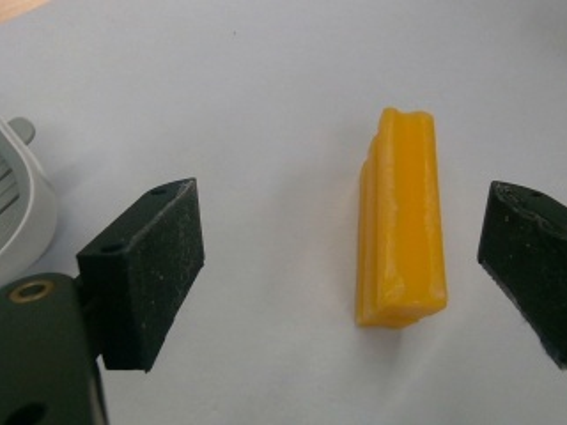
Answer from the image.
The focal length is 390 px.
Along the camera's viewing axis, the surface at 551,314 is 3.0 inches out.
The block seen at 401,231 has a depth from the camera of 6.8 inches.
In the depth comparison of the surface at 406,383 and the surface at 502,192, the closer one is the surface at 502,192.
